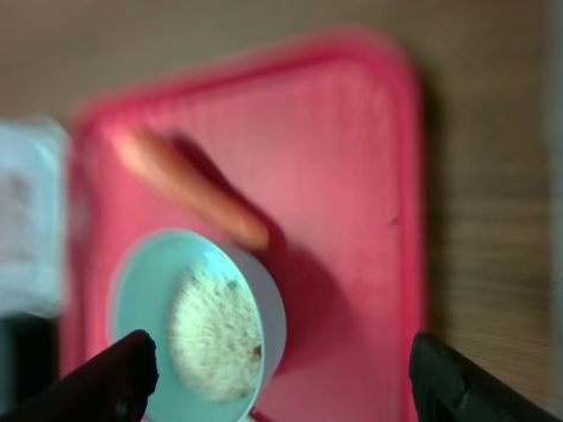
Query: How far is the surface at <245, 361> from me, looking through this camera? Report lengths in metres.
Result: approximately 0.233 m
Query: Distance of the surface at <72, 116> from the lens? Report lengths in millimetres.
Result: approximately 358 mm
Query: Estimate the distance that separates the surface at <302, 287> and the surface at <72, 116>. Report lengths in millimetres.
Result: approximately 281 mm
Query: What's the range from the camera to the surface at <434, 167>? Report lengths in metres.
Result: approximately 0.196 m
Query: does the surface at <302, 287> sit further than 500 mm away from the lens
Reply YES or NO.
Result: NO
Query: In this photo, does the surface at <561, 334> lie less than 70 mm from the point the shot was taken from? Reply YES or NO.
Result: NO
